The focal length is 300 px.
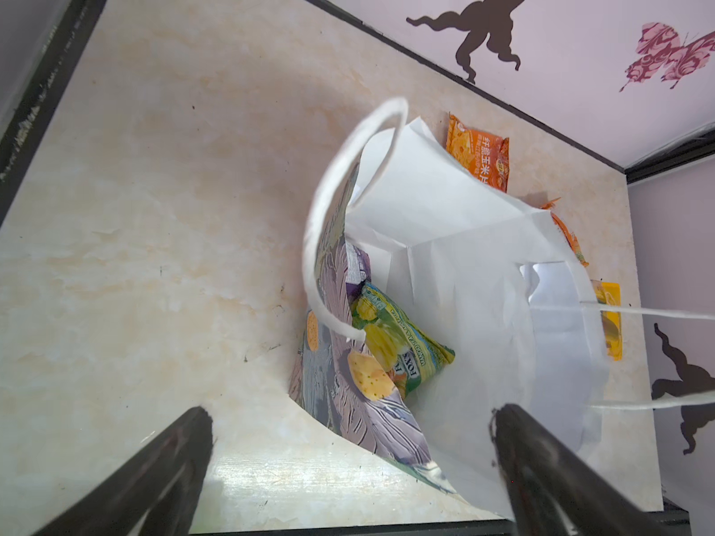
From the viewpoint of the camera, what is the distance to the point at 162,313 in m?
0.338

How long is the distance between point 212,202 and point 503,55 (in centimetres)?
60.9

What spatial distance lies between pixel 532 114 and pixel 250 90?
639mm

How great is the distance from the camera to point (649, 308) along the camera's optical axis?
742 millimetres

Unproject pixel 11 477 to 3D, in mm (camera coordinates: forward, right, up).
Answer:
(274, -316, -178)

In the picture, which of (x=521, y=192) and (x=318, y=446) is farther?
(x=521, y=192)

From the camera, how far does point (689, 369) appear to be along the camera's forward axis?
67.7 centimetres

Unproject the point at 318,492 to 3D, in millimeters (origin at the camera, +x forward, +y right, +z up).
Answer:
(376, -48, -255)

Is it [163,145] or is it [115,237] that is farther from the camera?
[163,145]

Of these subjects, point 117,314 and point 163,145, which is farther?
point 163,145

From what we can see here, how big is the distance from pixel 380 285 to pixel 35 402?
0.389 meters

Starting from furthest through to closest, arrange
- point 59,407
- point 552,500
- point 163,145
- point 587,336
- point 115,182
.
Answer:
point 163,145
point 115,182
point 59,407
point 587,336
point 552,500

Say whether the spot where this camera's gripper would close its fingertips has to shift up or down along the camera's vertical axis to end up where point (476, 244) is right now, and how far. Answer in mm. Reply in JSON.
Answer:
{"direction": "up", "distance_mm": 68}

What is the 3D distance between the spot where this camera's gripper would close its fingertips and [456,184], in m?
0.181

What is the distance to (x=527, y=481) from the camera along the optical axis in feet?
0.277

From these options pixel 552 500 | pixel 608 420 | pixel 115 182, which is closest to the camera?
pixel 552 500

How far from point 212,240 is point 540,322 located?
360 mm

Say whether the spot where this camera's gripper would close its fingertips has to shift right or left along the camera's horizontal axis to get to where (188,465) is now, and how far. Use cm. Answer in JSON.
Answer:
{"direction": "left", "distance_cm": 4.5}

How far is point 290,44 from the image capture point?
1.499ft

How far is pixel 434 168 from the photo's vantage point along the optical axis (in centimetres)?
21.5

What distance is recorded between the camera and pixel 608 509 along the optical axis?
6.0 cm

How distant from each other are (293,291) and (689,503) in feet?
3.002

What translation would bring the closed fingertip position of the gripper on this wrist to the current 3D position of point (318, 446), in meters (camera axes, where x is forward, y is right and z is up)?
(0.287, -0.046, -0.161)

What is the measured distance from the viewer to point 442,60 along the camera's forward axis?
59.9cm

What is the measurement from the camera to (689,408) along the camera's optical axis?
668 millimetres

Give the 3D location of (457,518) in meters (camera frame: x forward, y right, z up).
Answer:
(0.443, 0.142, -0.332)

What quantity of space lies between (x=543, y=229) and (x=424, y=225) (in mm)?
121
